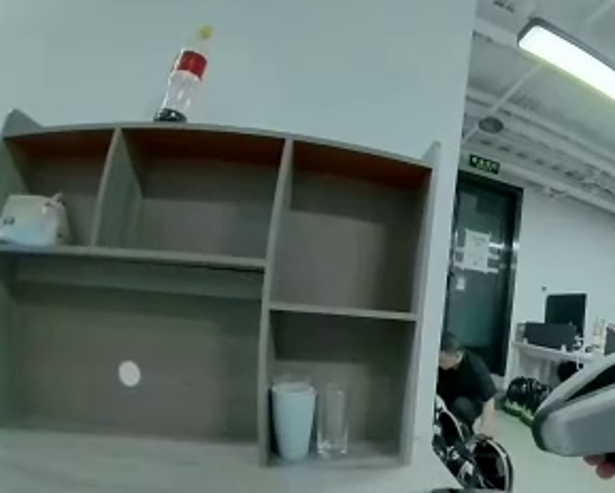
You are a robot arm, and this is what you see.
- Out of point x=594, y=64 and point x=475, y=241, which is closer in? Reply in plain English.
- The nearer one is point x=594, y=64.
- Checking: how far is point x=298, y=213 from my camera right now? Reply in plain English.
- Roughly 2.3 feet from the viewpoint.
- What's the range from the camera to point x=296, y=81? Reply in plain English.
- Roughly 2.4 feet from the viewpoint.
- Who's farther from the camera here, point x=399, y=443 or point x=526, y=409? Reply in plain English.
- Probably point x=526, y=409.
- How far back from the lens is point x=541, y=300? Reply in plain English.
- Point x=541, y=300 sits about 9.8 feet away.
